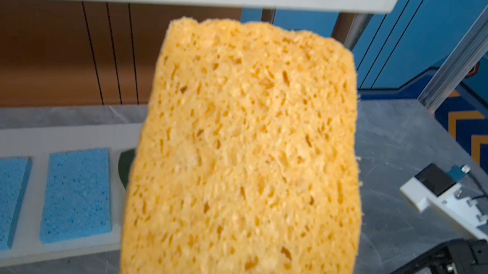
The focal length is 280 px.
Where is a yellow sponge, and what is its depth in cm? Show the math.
Location: (243, 215)
Edge pixels: (125, 211), (359, 230)
Apparent size = √((359 − 125)² + (230 − 211)²) = 235 px
Real size ≈ 6.4 cm
Distance from the camera = focal length × real size / apparent size = 280 × 6.4 / 235 = 7.6 cm
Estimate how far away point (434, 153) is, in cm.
64.3
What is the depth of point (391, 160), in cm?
60.9
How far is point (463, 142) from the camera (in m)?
0.736
